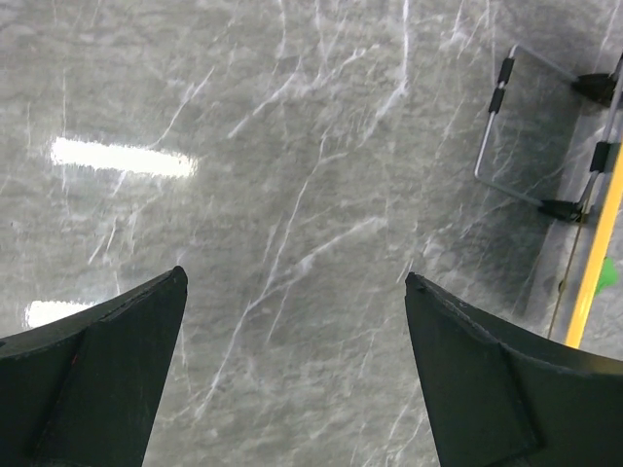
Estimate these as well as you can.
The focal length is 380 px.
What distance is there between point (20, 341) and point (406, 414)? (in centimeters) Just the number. 40.0
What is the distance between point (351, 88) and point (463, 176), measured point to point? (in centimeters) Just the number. 15.2
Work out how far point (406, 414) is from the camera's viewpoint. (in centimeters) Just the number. 40.4
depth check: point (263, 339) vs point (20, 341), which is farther point (263, 339)
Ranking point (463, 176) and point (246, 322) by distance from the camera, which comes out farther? point (463, 176)
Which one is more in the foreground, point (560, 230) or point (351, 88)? point (351, 88)
